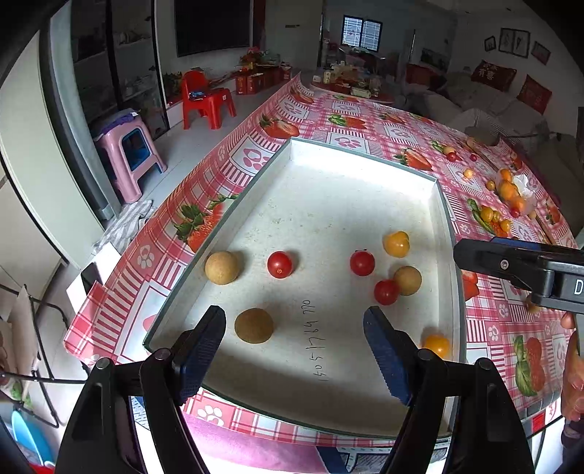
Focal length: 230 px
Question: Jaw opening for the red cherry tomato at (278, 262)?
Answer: 1.9 cm, roughly.

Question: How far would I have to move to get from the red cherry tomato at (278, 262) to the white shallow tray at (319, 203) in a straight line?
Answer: 10.3 cm

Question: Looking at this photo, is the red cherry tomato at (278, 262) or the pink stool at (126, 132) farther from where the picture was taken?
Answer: I'd go with the pink stool.

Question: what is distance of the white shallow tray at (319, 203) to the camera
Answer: The white shallow tray at (319, 203) sits about 24.2 cm away.

